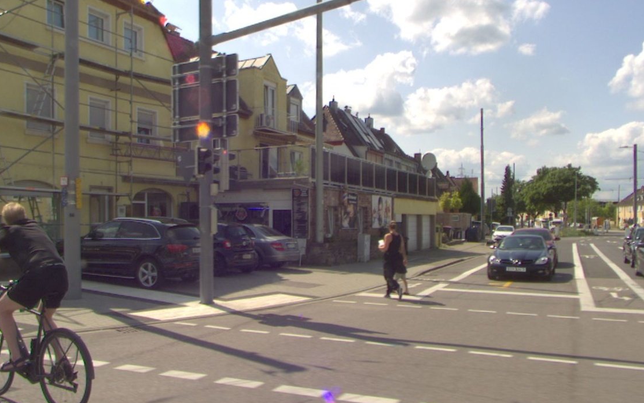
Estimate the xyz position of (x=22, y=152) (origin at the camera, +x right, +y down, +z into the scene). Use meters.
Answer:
(-8.89, -1.42, 16.09)

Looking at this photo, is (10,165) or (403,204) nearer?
(10,165)

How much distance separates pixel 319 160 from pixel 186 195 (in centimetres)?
578

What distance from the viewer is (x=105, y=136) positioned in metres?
19.2

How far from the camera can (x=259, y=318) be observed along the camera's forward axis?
1025cm

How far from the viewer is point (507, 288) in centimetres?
1568

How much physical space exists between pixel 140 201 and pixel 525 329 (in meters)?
19.1

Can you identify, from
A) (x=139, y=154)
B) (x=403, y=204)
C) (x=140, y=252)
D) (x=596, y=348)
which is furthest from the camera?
(x=403, y=204)

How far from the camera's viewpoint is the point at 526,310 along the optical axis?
11.6 metres

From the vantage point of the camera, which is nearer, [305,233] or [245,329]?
[245,329]

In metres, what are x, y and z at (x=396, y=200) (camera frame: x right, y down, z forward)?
(3.80, -0.02, 30.54)

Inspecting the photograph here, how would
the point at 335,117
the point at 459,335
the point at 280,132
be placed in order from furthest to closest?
the point at 335,117 > the point at 280,132 > the point at 459,335

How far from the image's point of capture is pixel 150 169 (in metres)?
20.9

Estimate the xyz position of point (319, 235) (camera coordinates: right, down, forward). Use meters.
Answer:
(-0.14, 1.20, 20.81)

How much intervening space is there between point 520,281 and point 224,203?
11.4m

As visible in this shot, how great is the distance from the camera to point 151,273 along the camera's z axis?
13.2 metres

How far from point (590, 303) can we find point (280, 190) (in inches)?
463

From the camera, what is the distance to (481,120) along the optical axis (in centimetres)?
5653

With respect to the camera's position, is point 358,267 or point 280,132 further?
point 280,132

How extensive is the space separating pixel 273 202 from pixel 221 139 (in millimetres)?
10002

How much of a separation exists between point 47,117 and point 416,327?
1336 centimetres

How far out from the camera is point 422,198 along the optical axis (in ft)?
113

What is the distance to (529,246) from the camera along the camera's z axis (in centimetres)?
1982
